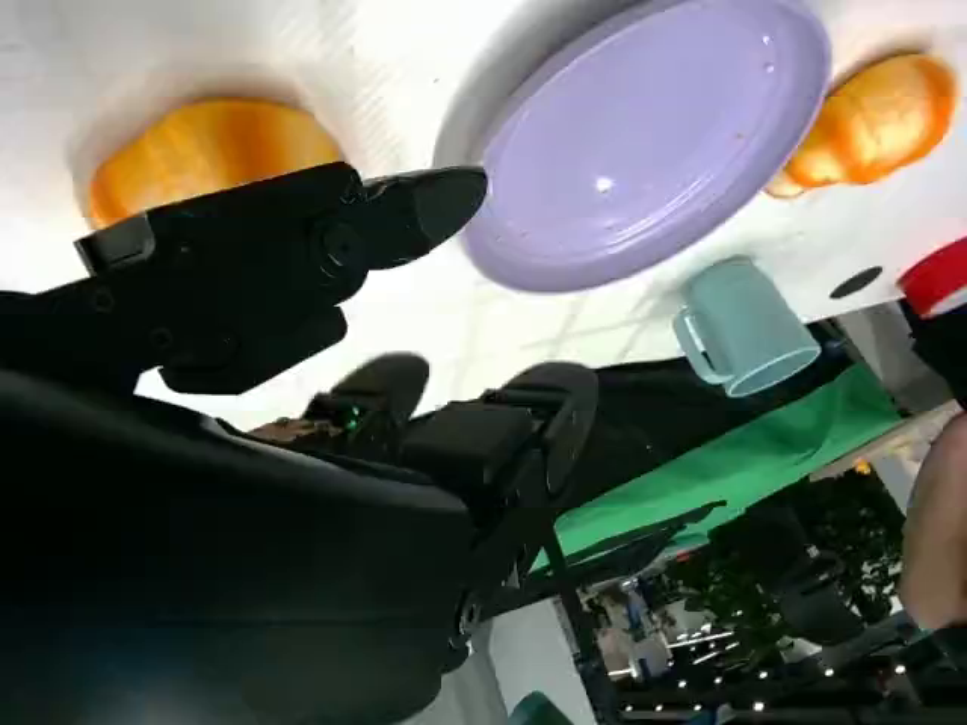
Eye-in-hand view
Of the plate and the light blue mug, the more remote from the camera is the light blue mug.
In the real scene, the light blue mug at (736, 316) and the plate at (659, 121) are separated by 20.0 centimeters, point to point.
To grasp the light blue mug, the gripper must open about 8.8 centimeters.
